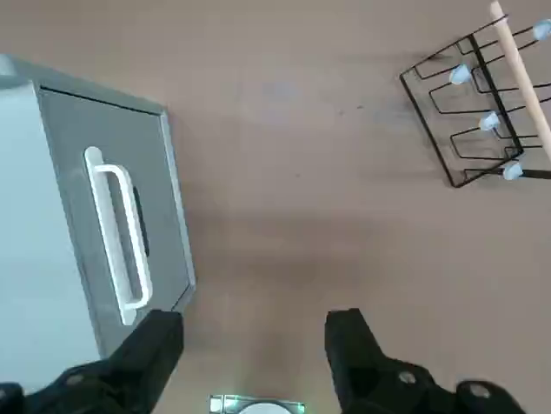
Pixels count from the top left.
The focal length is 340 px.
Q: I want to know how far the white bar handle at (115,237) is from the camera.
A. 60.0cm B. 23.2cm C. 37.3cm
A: C
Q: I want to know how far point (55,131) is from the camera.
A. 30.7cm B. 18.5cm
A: A
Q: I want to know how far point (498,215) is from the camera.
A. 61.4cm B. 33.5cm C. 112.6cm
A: A
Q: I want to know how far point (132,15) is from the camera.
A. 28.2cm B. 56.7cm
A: B
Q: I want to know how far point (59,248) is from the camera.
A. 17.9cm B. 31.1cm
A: B
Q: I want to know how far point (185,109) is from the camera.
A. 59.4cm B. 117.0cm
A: A
